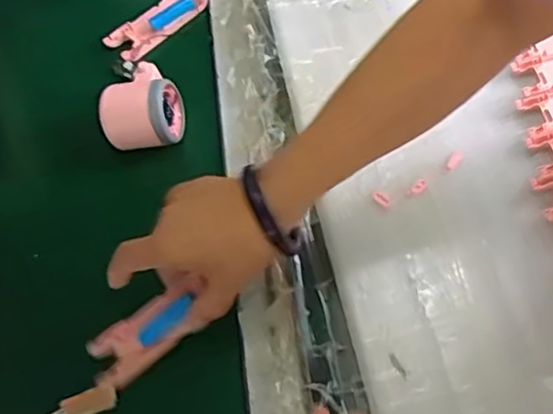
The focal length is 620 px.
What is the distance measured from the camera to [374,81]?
0.408 m

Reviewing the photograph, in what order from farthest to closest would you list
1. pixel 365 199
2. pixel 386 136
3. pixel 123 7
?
pixel 123 7
pixel 365 199
pixel 386 136

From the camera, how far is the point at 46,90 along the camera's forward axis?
2.168 ft

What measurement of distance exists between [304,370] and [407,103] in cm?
21.3

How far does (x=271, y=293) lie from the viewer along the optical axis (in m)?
0.494

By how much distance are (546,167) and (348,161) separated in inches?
7.71

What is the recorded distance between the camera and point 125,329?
1.693 ft

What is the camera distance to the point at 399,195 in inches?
20.37

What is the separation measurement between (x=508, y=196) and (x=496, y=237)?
3.9 centimetres

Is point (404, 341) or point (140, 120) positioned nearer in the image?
point (404, 341)

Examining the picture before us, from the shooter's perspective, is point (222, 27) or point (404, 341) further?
point (222, 27)

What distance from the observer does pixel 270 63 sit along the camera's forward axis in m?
0.597

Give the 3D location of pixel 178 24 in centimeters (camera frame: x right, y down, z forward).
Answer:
(-9.7, -18.7, 65.7)

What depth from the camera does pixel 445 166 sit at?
1.719ft

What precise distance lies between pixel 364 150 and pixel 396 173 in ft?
0.378

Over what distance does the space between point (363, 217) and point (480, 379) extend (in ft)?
0.521

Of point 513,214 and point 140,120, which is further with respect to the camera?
point 140,120

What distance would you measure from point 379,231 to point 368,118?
0.435 ft

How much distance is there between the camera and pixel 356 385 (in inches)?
18.30

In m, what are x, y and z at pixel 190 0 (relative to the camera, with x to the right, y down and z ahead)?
(-0.086, -0.215, 0.661)

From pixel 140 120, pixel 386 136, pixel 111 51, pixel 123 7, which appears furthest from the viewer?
pixel 123 7

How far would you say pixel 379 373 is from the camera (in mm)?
461

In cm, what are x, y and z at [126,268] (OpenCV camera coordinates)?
(-9.8, 4.0, 46.7)
